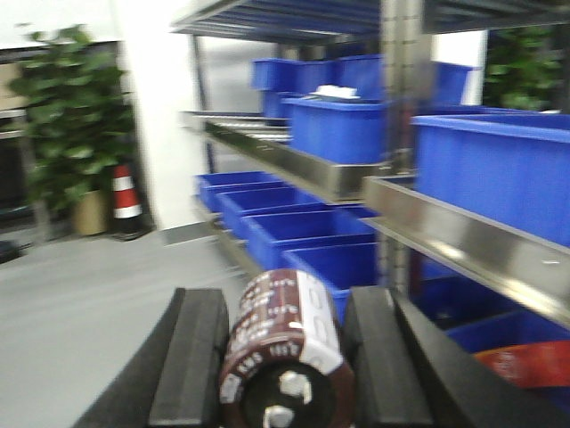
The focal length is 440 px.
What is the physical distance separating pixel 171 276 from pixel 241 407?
2.464 metres

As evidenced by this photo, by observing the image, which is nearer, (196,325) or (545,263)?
(196,325)

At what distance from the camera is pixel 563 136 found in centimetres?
60.6

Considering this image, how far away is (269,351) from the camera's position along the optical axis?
0.310 ft

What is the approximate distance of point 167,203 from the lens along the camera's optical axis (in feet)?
9.090

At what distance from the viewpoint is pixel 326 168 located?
1187mm

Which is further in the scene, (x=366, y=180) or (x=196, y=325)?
(x=366, y=180)

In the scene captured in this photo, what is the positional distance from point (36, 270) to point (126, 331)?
1.014 m

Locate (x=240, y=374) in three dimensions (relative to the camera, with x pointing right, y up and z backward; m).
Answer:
(-0.009, -0.037, -0.094)

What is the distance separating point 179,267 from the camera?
254.1 cm

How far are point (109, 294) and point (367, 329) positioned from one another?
2433mm

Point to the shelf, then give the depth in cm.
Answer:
[463, 242], 78.5 cm

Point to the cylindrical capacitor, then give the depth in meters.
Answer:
(285,342), 0.095 meters

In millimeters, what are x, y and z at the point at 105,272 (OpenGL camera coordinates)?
(-1017, -412, -2511)

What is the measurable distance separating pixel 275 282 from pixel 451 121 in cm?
76.8

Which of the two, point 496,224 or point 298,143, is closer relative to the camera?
point 496,224

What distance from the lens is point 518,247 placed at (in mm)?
675

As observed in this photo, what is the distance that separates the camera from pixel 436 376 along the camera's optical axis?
0.077 meters

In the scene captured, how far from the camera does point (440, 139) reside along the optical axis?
840mm
